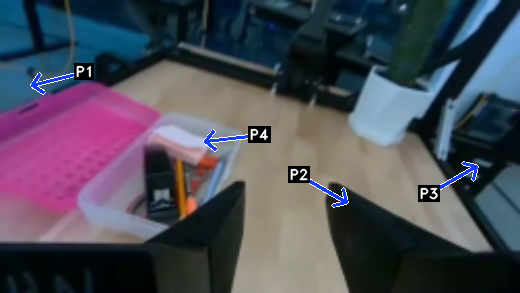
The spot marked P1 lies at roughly 228.9 cm from the camera.
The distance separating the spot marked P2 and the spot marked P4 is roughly 38.9 cm.
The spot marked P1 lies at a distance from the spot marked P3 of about 311.8 cm.
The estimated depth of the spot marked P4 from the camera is 45.0 cm.
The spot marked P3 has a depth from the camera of 77.2 cm.
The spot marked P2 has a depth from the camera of 8.2 cm.
